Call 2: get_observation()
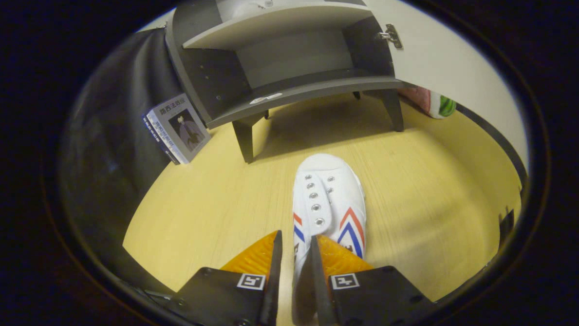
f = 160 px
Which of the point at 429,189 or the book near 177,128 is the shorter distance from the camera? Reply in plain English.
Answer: Pretty sure it's the point at 429,189.
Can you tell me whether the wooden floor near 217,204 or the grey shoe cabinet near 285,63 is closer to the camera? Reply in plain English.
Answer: That would be the wooden floor.
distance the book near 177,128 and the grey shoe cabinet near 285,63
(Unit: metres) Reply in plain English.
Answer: My estimate is 0.420m.
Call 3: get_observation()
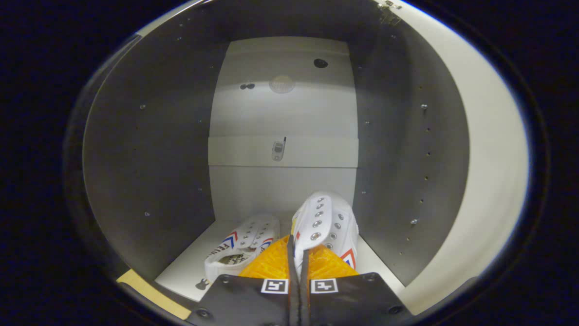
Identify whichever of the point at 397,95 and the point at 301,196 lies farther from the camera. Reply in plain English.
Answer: The point at 301,196 is the more distant one.
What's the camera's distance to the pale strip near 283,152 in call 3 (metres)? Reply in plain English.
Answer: About 0.346m from the camera.
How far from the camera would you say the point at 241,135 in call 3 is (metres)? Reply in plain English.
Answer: Somewhere near 0.344m.
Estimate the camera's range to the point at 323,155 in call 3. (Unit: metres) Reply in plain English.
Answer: About 0.346m from the camera.
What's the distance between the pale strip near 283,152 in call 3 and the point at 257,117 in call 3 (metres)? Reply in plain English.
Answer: Around 0.109m, point to point.
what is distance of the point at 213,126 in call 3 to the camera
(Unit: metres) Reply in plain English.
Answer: About 0.342m.
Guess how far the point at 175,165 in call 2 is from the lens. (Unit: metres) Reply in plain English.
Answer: I'd estimate 0.497m.
